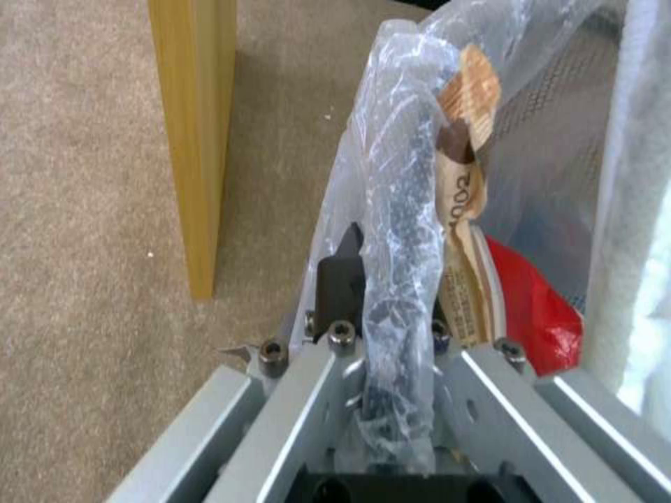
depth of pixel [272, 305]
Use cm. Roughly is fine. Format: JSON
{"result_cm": 43}
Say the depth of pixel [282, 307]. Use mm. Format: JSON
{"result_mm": 436}
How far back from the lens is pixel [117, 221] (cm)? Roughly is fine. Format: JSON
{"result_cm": 42}
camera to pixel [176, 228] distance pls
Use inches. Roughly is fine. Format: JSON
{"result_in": 17}
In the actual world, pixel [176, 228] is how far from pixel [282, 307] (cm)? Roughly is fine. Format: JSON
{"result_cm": 16}
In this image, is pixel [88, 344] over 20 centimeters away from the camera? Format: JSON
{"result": true}
